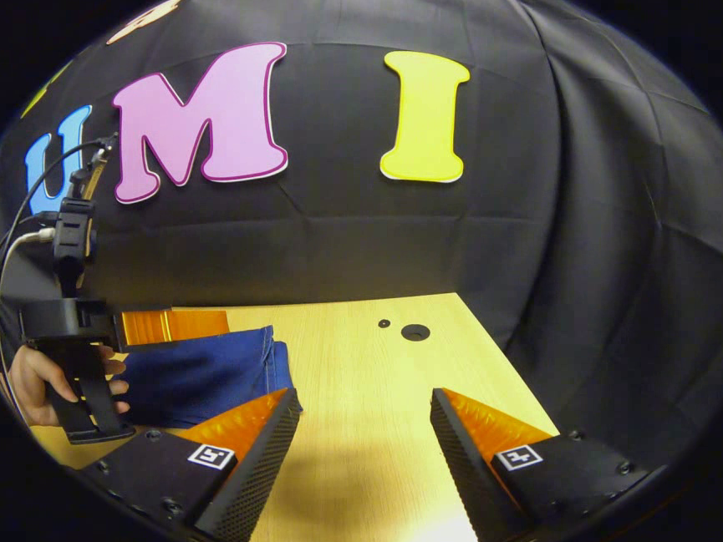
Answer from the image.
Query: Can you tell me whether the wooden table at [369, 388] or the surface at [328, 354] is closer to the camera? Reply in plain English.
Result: Between the wooden table at [369, 388] and the surface at [328, 354], the one that comes first in depth is the wooden table at [369, 388].
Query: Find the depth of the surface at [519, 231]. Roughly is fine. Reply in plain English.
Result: The surface at [519, 231] lies at roughly 497 millimeters from the camera.
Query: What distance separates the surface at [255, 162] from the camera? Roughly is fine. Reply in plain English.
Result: The estimated depth of the surface at [255, 162] from the camera is 383 millimeters.
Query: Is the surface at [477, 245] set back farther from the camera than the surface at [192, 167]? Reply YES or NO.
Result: YES
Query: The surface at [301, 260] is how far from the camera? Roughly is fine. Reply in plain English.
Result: The surface at [301, 260] is at a depth of 520 millimeters.
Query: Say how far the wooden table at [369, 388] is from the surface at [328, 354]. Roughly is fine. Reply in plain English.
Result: The straight-line distance between the wooden table at [369, 388] and the surface at [328, 354] is 112 millimeters.
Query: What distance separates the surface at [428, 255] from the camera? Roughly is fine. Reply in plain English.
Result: The z-distance from the camera to the surface at [428, 255] is 530 millimeters.
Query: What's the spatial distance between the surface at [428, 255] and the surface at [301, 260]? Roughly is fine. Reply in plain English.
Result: A straight line from the surface at [428, 255] to the surface at [301, 260] would be 256 millimeters long.
